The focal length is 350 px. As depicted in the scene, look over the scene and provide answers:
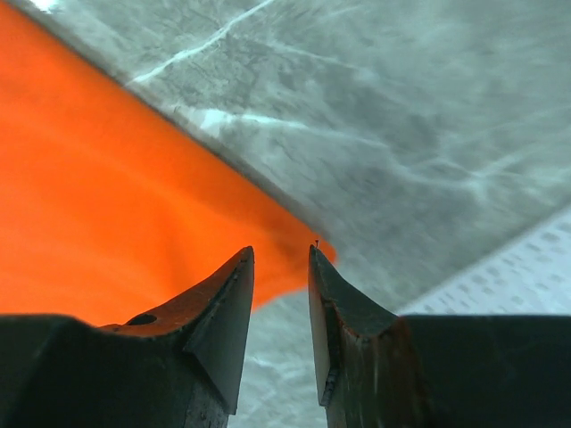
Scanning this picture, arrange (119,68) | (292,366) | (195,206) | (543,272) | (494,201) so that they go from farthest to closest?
1. (292,366)
2. (543,272)
3. (494,201)
4. (195,206)
5. (119,68)

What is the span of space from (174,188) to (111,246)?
1.97 inches

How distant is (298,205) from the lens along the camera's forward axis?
178 mm

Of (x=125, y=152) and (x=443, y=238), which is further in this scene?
(x=443, y=238)

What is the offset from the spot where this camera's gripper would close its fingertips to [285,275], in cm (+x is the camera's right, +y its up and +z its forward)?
(0.1, -1.8, 5.1)

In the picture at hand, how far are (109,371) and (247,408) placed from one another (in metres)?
0.303

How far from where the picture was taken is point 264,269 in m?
0.195

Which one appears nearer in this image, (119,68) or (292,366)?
(119,68)

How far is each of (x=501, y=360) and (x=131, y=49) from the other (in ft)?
0.465

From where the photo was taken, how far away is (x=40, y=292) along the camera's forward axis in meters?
0.188

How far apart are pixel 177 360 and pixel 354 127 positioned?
0.125 m

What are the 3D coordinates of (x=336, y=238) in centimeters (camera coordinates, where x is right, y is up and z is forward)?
(2.4, -1.5, 19.5)

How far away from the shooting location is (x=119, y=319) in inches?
8.27

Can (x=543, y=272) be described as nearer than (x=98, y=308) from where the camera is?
No

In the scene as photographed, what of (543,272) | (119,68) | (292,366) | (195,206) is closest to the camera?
(119,68)

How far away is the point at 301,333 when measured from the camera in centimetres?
24.6

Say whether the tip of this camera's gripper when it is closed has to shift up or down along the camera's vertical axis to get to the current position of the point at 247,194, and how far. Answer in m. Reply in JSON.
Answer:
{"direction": "up", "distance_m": 0.027}

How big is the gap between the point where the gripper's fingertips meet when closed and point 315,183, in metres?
0.042

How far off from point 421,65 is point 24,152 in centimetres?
16.6

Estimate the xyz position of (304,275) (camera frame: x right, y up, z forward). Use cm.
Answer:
(0.7, -3.7, 20.3)

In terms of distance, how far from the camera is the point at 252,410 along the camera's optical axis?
12.17 inches

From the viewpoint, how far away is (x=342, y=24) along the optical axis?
129 mm

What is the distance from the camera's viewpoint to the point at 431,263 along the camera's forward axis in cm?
21.8

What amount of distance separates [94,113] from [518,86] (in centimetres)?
17.9

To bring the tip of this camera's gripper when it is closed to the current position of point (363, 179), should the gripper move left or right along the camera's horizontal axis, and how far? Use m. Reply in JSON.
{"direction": "right", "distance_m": 0.040}

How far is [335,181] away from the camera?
0.172 meters

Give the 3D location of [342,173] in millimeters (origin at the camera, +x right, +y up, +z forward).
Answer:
(24, 19, 169)
